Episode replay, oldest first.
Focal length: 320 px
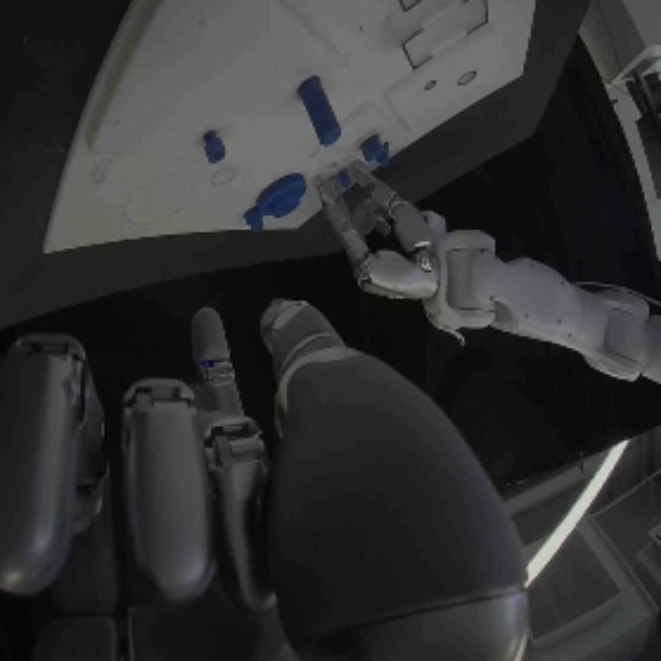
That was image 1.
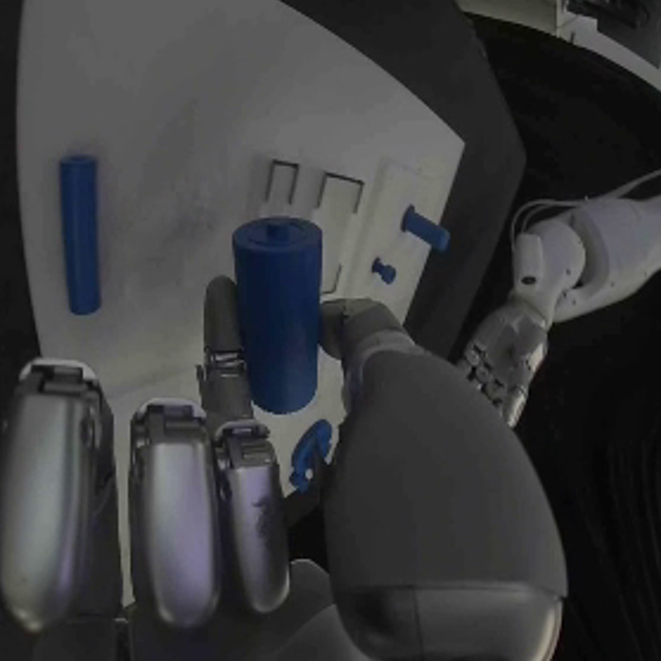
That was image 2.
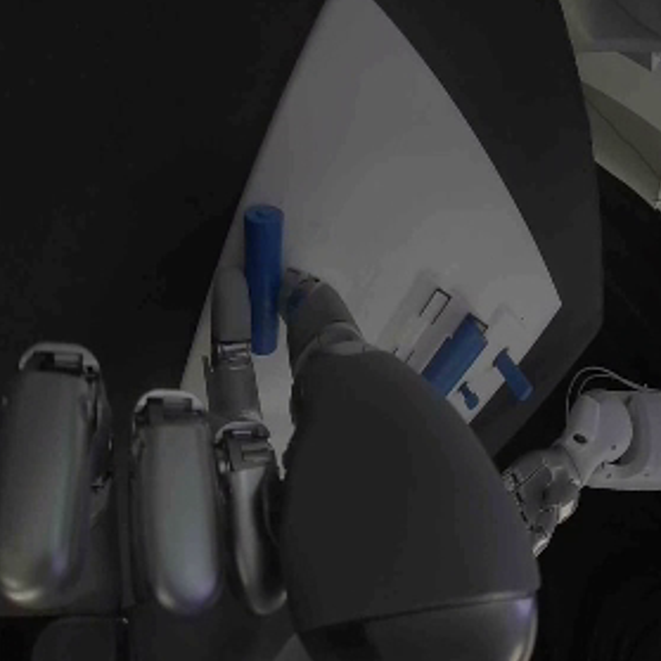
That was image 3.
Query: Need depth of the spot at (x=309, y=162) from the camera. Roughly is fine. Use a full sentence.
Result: Seen from the camera, the spot at (x=309, y=162) lies at a depth of 5in.
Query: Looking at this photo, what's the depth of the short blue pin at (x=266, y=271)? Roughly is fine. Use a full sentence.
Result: The short blue pin at (x=266, y=271) sits 5in from the camera.
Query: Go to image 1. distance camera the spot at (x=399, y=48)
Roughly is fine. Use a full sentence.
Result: The spot at (x=399, y=48) is at a depth of 9in.
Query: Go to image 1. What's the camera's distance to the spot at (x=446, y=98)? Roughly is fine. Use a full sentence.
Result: Judging by eye, the spot at (x=446, y=98) is 13in from the camera.
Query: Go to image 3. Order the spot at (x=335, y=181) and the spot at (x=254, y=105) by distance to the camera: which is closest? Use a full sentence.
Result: Between the spot at (x=335, y=181) and the spot at (x=254, y=105), the one more in the foreground is the spot at (x=254, y=105).
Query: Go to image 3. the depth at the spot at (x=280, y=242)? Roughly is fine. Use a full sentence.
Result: Seen from the camera, the spot at (x=280, y=242) lies at a depth of 5in.
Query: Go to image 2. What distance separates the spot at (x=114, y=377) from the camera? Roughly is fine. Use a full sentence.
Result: Judging by eye, the spot at (x=114, y=377) is 6in from the camera.
